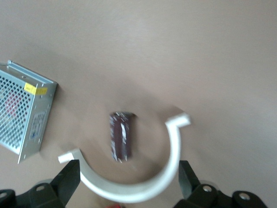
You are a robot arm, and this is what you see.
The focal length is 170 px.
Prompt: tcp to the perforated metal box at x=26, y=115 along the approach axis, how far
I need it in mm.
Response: 73

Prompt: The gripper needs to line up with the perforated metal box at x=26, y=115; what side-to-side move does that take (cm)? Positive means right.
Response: -14.9

